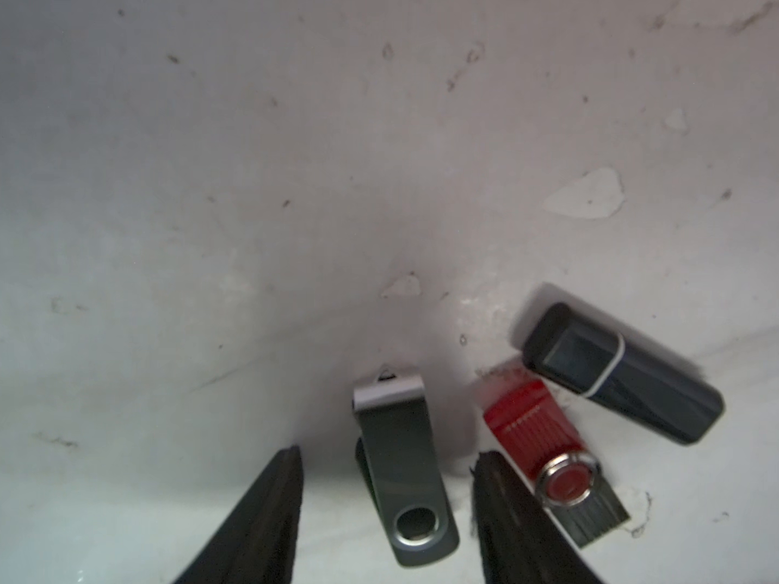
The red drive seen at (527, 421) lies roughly 3.6 cm from the fingertips.
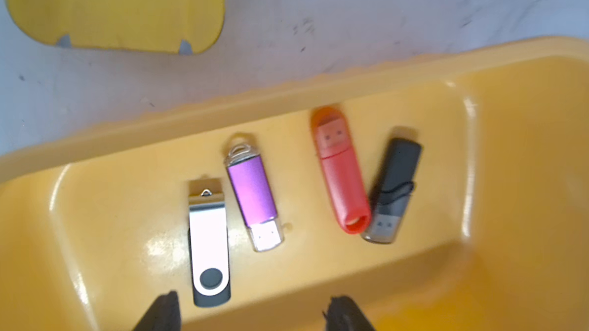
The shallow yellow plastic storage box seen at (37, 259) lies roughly 10.6 cm from the fingertips.
